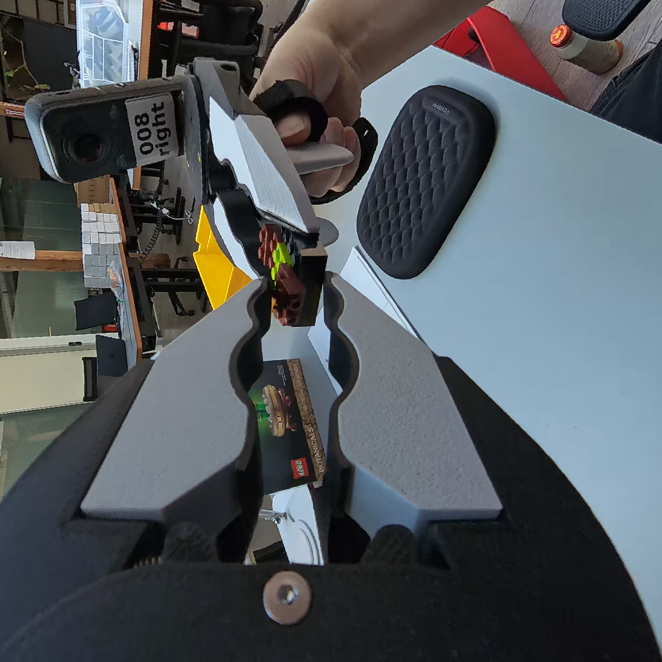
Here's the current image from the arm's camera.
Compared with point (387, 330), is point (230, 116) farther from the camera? Yes
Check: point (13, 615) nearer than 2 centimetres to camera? No
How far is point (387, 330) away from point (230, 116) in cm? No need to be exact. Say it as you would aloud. Twelve centimetres
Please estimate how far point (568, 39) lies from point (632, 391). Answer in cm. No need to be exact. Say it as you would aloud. Eighty-nine centimetres
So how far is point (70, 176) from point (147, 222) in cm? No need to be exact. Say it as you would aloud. Four hundred forty-three centimetres
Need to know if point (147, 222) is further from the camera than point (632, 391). Yes
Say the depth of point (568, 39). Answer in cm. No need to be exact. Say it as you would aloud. Eighty-four centimetres
